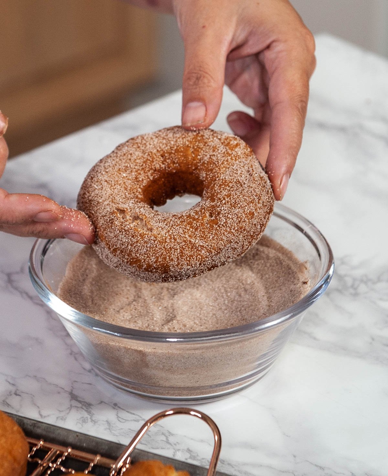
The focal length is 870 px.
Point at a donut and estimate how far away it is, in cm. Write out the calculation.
Position in the image: (166, 180)
Opposite edges: (90, 219), (270, 186)
Span in pixels = sqrt((270 - 90)^2 + (219 - 186)^2) = 183 px
Actual span ≈ 9.0 cm
Depth = focal length * actual span / span in pixels = 870 * 9.0 / 183 = 42.8 cm
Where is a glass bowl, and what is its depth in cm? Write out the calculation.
Position in the image: (185, 350)
Opposite edges: (76, 341), (326, 288)
Span in pixels = sqrt((326 - 76)^2 + (341 - 288)^2) = 256 px
Actual span ≈ 12.0 cm
Depth = focal length * actual span / span in pixels = 870 * 12.0 / 256 = 40.8 cm
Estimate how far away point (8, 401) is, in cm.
42.6
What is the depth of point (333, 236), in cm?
55.5
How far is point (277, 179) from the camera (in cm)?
45.9
